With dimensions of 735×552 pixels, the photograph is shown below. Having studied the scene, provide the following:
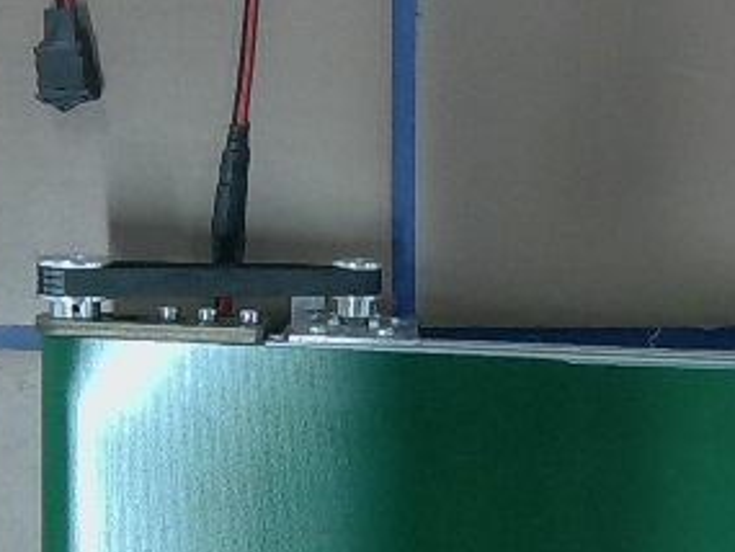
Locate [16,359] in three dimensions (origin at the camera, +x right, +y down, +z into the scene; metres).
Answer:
(-0.145, 0.035, 0.503)

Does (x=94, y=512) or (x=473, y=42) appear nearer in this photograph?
(x=94, y=512)

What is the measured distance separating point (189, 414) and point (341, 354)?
2.30 inches

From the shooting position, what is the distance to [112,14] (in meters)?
0.486

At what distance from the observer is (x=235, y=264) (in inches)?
19.37

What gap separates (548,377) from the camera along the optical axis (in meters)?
0.427

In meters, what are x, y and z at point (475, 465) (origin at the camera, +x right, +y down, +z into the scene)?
(0.039, 0.069, 0.431)

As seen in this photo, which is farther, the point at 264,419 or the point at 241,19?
the point at 241,19

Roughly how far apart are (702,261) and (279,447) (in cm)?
19.6

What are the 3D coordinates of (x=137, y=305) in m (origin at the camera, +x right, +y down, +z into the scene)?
(-0.083, 0.011, 0.438)

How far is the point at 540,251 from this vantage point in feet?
1.627

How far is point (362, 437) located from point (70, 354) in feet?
0.352

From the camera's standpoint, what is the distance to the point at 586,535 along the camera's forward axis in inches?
17.05

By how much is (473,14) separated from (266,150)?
0.100 metres

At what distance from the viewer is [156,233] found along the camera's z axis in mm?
496

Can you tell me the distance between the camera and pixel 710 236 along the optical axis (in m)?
0.495

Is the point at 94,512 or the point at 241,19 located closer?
the point at 94,512

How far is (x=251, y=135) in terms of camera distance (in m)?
0.491

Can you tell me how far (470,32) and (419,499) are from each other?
0.620 feet

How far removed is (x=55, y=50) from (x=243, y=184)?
0.289 feet

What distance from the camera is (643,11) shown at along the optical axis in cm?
48.5
